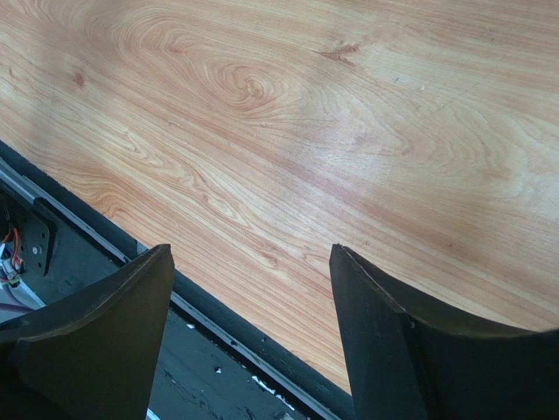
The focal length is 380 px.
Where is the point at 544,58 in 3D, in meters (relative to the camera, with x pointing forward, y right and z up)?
(0.184, 0.124, 0.071)

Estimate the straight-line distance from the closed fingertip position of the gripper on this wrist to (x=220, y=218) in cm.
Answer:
14.7

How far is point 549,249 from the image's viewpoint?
195 mm

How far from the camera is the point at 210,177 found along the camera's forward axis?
29.1cm

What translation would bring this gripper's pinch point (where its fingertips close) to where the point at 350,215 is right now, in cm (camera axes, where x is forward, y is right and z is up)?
(9.2, 5.6, 1.3)

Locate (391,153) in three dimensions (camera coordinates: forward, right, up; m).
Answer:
(0.224, 0.064, 0.033)

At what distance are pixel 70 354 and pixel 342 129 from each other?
202mm

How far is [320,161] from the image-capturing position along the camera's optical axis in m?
0.245

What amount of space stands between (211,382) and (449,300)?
0.209 metres

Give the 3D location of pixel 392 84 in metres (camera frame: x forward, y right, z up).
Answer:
(0.217, 0.064, 0.071)

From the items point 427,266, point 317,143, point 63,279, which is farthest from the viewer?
point 63,279

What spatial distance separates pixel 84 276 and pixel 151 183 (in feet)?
0.495

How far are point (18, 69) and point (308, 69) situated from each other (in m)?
0.358

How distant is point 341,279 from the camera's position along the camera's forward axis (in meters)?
0.127

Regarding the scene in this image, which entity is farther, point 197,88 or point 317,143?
point 197,88

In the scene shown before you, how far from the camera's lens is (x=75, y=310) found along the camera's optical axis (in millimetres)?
79

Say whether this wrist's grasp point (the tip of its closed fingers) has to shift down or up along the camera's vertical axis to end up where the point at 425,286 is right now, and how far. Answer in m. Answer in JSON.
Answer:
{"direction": "down", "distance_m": 0.028}

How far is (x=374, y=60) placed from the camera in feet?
0.721

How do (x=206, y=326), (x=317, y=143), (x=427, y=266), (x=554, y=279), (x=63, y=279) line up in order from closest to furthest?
(x=554, y=279) < (x=427, y=266) < (x=317, y=143) < (x=206, y=326) < (x=63, y=279)

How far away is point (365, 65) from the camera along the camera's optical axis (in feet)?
0.729

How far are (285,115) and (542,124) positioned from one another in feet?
0.457

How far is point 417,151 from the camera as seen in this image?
217mm

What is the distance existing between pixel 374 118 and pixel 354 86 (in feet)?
0.074

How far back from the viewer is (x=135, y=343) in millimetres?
100

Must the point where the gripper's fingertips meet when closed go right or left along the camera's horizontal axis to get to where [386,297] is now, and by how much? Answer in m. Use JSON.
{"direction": "right", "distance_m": 0.037}

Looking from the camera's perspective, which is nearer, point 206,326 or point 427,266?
point 427,266

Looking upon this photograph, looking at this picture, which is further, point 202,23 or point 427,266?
point 202,23
